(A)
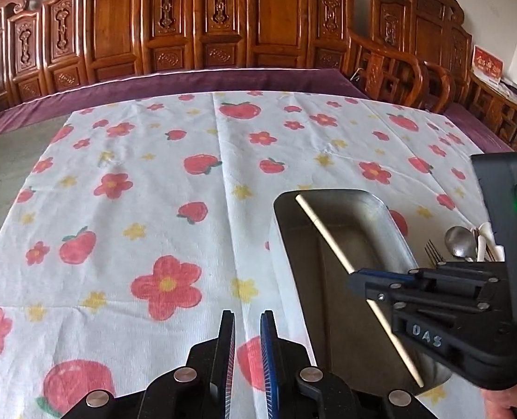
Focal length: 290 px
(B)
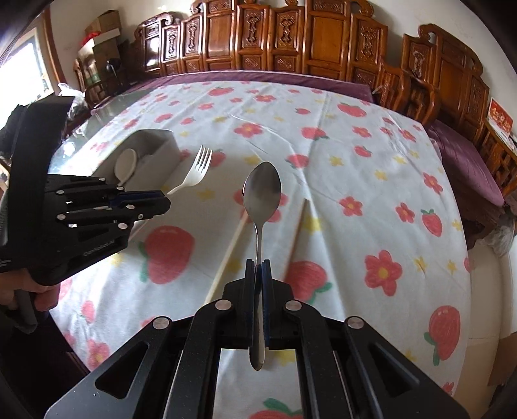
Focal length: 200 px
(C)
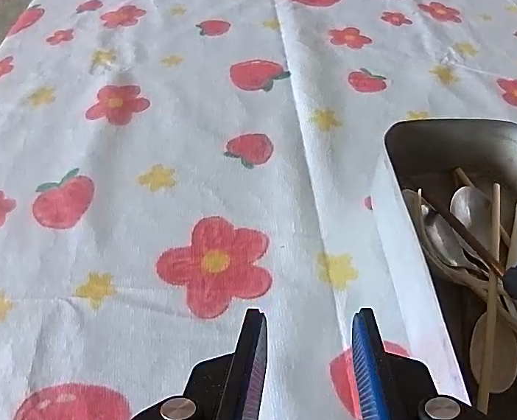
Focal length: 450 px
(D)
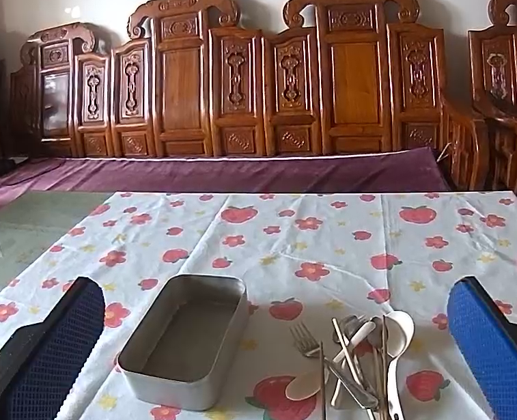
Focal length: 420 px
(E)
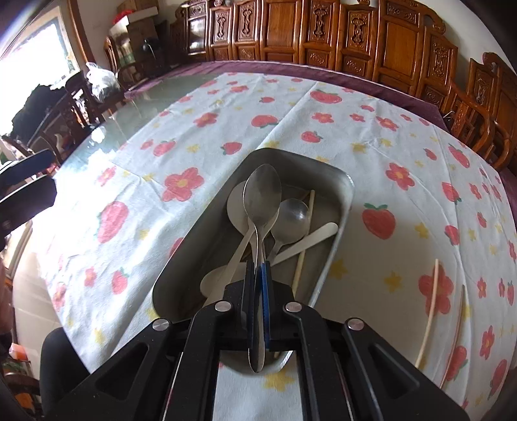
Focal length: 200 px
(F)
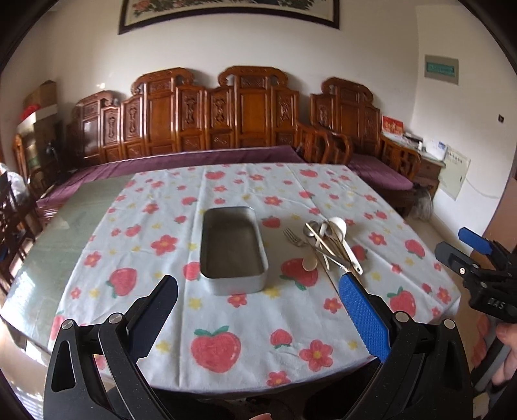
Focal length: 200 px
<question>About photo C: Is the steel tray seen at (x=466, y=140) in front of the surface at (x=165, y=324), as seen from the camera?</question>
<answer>no</answer>
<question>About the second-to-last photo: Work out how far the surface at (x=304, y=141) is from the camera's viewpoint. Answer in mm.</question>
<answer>around 303 millimetres</answer>
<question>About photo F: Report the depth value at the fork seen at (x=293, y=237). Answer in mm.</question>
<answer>around 476 millimetres</answer>
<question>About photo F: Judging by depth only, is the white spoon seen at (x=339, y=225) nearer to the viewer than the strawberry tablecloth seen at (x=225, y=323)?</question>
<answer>no</answer>
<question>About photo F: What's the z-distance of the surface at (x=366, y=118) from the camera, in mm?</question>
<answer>around 1385 millimetres</answer>
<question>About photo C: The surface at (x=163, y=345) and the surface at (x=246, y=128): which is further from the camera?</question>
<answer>the surface at (x=246, y=128)</answer>
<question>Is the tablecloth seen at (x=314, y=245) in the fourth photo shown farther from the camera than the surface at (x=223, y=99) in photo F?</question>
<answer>no</answer>
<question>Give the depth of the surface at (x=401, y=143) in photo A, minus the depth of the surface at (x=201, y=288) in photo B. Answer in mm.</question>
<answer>313 millimetres</answer>
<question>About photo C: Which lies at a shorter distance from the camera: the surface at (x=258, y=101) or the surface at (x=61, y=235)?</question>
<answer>the surface at (x=61, y=235)</answer>
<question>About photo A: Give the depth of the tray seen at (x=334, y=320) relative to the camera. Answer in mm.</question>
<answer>around 240 millimetres</answer>
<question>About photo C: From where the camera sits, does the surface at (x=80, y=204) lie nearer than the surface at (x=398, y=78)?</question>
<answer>yes</answer>
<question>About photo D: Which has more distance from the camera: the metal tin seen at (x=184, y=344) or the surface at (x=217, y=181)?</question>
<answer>the surface at (x=217, y=181)</answer>
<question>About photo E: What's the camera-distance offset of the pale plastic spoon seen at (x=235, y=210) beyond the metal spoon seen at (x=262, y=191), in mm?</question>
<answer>around 61 millimetres</answer>
